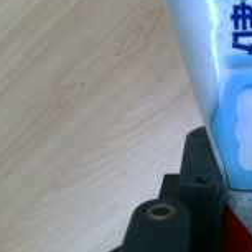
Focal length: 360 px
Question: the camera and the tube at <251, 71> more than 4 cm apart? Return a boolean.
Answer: true

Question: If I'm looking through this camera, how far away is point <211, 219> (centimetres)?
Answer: 7.7 cm

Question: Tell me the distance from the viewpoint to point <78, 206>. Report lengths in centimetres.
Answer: 32.6 cm

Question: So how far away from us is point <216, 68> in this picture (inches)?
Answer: 3.1 in

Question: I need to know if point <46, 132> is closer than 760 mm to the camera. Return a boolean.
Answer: true

